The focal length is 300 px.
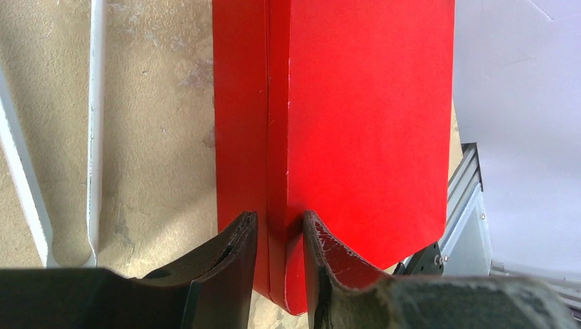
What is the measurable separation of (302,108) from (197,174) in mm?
80

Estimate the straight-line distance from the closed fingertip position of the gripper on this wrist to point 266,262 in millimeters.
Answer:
26

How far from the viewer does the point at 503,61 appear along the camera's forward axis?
40.0cm

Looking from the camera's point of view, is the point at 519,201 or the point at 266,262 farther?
the point at 519,201

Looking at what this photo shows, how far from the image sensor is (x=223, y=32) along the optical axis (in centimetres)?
17.0

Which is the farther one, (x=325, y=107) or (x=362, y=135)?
(x=362, y=135)

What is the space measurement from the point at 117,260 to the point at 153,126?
7.3 cm

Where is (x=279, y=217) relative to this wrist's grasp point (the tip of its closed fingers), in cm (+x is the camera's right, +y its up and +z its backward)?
(0.0, 0.0, 0.3)

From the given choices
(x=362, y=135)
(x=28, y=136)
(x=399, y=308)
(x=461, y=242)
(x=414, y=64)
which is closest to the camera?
(x=399, y=308)

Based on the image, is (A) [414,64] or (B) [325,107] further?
(A) [414,64]

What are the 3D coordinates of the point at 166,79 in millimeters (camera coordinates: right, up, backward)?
(-72, 49, -165)

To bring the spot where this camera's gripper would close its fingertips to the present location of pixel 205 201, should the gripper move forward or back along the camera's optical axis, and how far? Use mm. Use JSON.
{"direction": "forward", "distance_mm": 36}

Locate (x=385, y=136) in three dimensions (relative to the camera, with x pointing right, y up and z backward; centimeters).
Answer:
(5.9, 2.1, -19.3)

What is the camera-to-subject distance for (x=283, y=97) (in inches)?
5.48

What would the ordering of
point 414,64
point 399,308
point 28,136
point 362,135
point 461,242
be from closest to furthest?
point 399,308, point 28,136, point 362,135, point 414,64, point 461,242

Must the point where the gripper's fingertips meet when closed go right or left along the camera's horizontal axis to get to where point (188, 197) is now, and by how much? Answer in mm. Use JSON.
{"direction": "left", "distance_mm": 56}

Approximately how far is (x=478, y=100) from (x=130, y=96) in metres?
0.478

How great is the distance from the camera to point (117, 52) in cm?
14.8

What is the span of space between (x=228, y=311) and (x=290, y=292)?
7.2cm

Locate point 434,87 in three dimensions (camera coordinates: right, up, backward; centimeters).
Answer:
(11.2, 6.4, -23.5)

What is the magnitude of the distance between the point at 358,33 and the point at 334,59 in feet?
0.092

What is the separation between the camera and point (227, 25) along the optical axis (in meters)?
0.166

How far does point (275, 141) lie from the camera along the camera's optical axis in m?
0.144

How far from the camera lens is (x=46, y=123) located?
13.1 cm

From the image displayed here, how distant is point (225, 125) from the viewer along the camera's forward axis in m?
0.175

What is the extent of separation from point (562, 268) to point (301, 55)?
24.97 inches

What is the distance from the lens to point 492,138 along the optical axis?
470 millimetres
